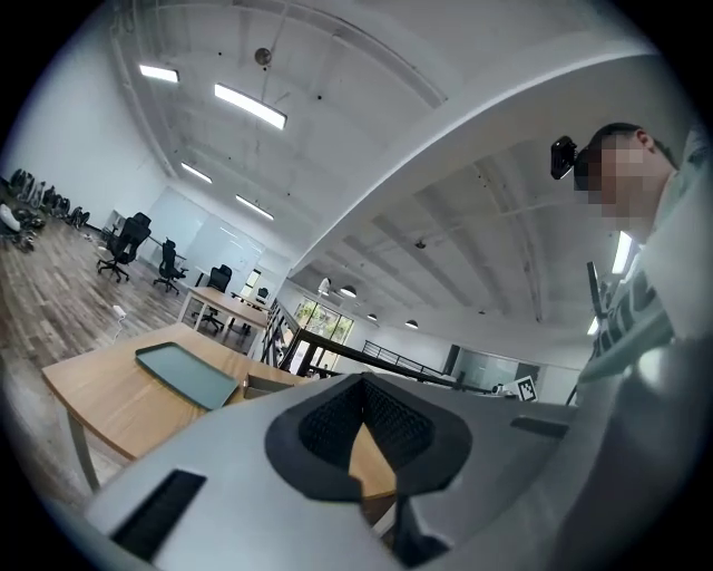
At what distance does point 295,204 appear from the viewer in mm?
4454

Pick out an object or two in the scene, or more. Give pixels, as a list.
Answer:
- table [100, 389]

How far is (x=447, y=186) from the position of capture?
7.131 feet

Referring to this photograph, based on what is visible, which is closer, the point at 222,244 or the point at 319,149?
the point at 319,149

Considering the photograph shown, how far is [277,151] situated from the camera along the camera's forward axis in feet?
9.020

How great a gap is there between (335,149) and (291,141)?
38.17 inches

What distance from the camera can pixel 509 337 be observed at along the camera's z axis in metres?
4.298

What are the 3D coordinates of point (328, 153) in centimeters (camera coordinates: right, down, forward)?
(-55.8, -241.9, 251.6)

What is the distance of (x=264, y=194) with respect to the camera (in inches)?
169.70

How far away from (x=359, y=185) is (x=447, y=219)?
179.7 cm

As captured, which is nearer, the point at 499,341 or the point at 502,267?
the point at 502,267

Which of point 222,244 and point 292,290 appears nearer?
point 222,244

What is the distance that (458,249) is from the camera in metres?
3.099

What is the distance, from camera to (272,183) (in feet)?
12.796

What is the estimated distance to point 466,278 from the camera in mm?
4210

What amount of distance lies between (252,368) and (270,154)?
4.257 meters

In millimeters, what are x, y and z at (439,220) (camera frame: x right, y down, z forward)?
(1450, -1229, 2754)

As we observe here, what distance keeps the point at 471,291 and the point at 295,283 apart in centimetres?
724.8
